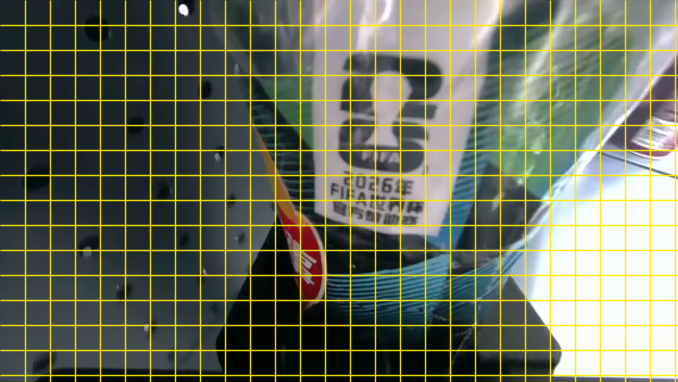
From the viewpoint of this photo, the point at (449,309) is 6 centimeters away.
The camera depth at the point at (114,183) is 9 centimeters.
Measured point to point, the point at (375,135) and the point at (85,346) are 11 centimeters apart.
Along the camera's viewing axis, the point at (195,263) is 13 centimeters out.
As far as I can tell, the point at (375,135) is 4 centimeters from the camera.
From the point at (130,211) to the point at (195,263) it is 4 centimeters.
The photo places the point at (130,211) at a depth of 10 centimeters.
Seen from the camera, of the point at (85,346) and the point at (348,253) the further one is the point at (85,346).
